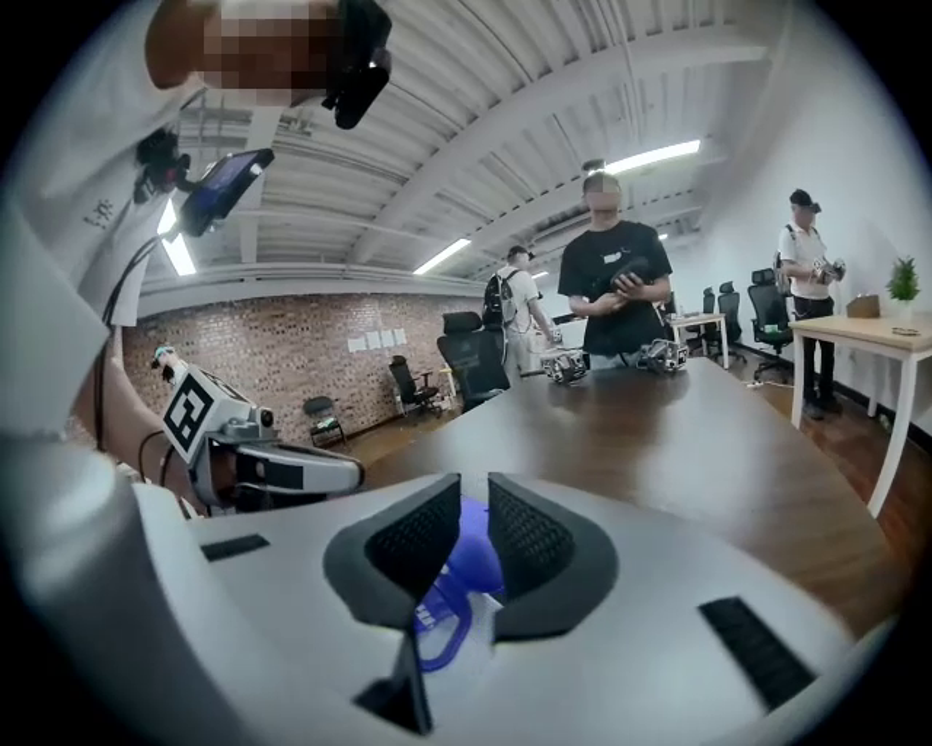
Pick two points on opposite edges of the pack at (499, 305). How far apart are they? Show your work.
Real span ≈ 42.1 cm
Edges: (498, 325), (501, 277)
Span in pixels = √((501 − 498)² + (325 − 277)²) = 48 px
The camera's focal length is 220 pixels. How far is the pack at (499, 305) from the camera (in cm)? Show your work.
Distance = focal length × real span ÷ span in pixels = 220 × 42.1 ÷ 48 = 193.0 cm
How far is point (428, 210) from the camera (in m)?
2.703
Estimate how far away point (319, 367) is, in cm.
304.9
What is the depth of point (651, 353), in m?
0.587
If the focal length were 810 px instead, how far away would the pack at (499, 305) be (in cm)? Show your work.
Distance = focal length × real span ÷ span in pixels = 810 × 42.1 ÷ 48 = 710.4 cm
